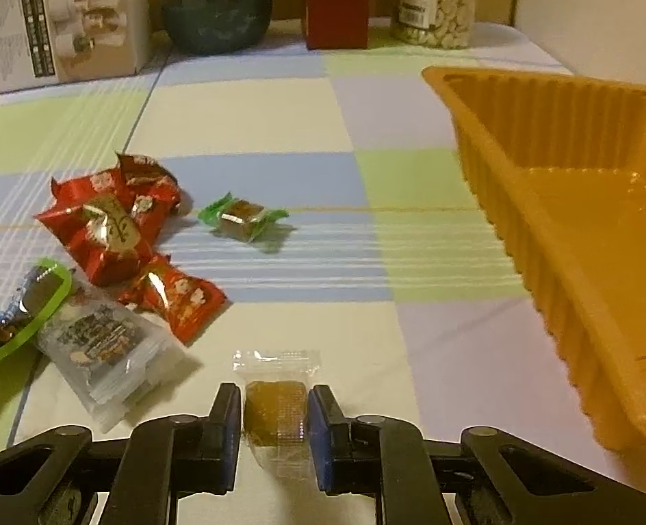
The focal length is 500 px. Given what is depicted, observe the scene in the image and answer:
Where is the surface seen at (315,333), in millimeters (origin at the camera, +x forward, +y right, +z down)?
(232, -3, 32)

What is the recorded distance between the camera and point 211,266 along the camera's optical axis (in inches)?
10.43

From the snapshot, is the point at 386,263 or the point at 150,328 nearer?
the point at 150,328

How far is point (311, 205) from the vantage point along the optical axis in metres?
0.307

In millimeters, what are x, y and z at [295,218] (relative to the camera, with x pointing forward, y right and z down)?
(297, -16, -25)

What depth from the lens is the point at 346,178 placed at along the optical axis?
330 mm

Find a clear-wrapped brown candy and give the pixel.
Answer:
[276, 411]

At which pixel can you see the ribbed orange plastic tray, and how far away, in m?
[638,239], 0.289 m

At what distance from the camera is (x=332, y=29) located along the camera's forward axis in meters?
0.507

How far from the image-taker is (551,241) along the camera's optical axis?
0.599ft

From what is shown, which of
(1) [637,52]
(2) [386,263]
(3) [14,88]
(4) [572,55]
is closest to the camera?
(2) [386,263]

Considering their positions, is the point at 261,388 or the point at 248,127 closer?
the point at 261,388

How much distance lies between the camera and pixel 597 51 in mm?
469

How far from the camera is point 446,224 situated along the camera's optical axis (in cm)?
29.6

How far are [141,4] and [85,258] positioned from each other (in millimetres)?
374

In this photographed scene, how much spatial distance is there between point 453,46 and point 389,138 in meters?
0.247

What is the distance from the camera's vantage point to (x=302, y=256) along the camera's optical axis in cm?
27.2

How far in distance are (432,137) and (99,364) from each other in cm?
28.8

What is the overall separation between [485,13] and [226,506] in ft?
2.264
